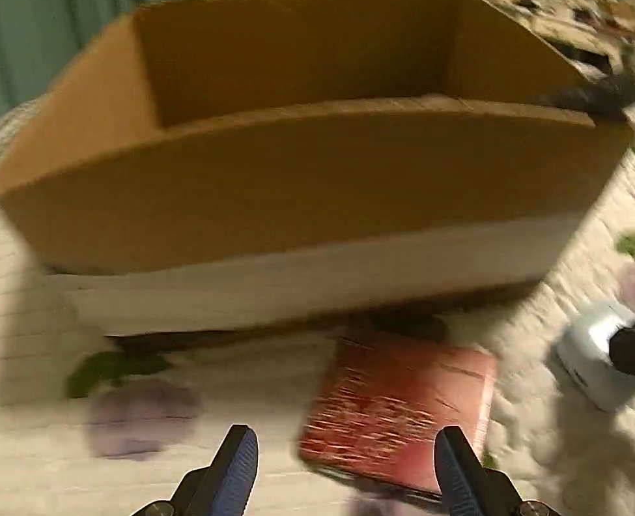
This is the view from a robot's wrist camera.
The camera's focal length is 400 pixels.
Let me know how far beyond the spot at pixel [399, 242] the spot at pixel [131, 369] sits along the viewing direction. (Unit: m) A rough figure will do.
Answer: 0.03
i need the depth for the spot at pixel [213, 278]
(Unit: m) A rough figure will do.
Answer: 0.12
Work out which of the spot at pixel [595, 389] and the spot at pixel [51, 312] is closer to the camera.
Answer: spot at pixel [595, 389]
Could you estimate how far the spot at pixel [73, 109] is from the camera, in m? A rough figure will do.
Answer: 0.14
